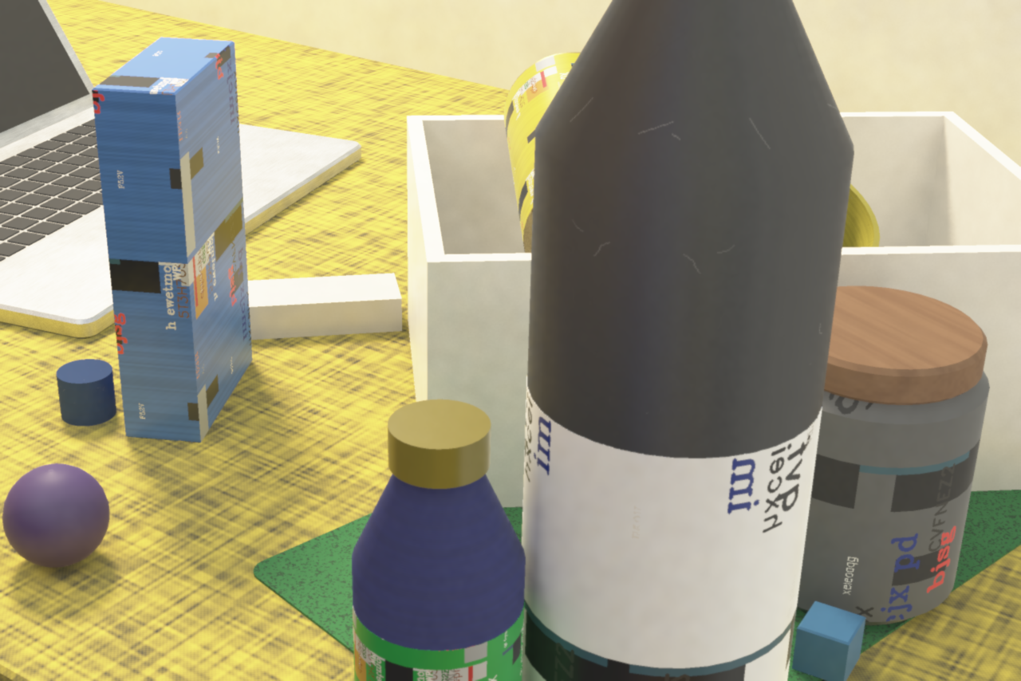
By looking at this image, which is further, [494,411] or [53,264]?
[53,264]

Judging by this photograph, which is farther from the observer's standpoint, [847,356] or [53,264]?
[53,264]

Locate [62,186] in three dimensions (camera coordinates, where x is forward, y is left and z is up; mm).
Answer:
(1009, 298, 103)

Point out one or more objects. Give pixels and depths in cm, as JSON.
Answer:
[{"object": "block", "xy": [325, 306], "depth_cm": 83.3}, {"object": "jar", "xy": [893, 454], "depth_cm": 56.7}]

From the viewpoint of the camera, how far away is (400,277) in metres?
0.916

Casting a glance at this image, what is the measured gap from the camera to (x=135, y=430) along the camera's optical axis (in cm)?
73.0

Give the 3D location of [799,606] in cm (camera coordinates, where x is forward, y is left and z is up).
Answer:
(60.8, -11.6, -10.6)

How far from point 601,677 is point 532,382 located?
92 millimetres

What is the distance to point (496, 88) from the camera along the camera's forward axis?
1.282 m

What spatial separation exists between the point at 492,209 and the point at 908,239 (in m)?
0.238

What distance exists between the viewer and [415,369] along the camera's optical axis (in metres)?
0.764

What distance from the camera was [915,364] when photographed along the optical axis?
1.841 feet

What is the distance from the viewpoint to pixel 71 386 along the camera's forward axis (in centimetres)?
73.2

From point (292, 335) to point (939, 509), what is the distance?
1.269ft

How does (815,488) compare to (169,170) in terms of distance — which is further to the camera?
(169,170)

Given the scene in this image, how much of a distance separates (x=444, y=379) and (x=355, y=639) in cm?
20.3

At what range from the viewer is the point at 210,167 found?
0.711m

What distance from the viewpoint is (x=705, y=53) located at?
38.3cm
